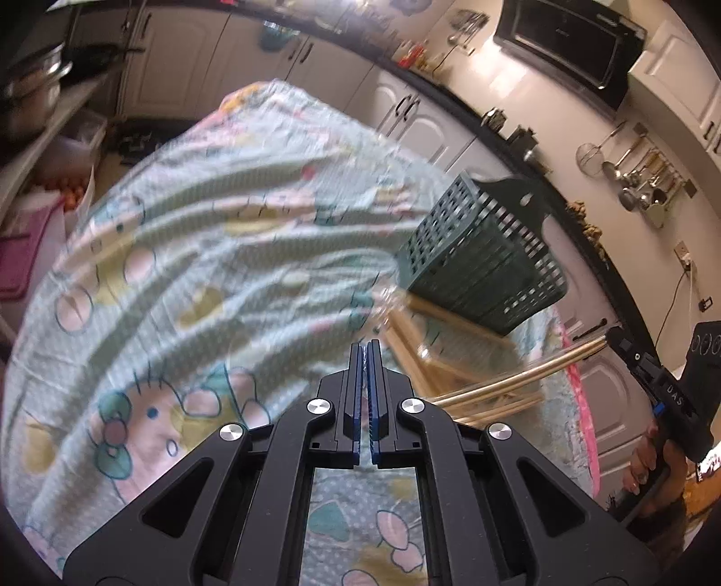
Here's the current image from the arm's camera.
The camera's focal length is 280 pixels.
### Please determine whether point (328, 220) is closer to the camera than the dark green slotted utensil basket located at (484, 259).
no

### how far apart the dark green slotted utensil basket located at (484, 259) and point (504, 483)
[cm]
22.0 centimetres

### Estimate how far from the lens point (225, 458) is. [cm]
5.3 centimetres

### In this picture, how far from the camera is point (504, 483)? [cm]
4.6 centimetres

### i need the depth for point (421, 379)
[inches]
8.7 inches

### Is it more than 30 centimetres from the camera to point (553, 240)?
yes

